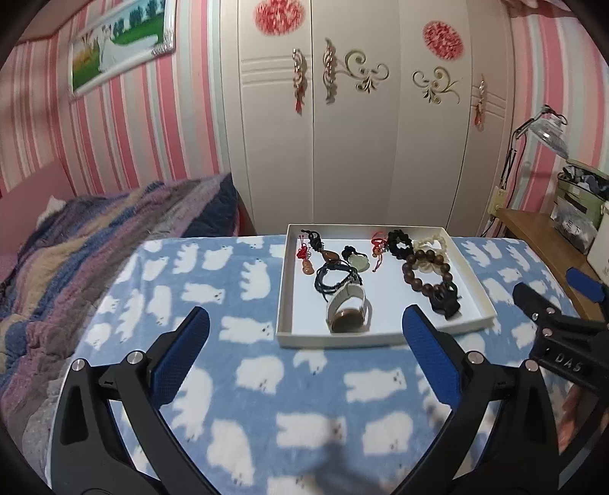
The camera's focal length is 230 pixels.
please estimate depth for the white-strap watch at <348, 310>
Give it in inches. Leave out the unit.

11.0

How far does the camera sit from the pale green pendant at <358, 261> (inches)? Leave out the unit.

15.8

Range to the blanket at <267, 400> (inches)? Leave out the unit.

8.8

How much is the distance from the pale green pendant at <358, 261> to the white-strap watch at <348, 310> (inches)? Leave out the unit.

5.4

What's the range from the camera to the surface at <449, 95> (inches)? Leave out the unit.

32.0

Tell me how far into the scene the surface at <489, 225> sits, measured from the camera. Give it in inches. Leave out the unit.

39.7

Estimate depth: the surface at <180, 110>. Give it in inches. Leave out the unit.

53.7

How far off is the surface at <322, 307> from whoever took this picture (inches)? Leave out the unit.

13.2

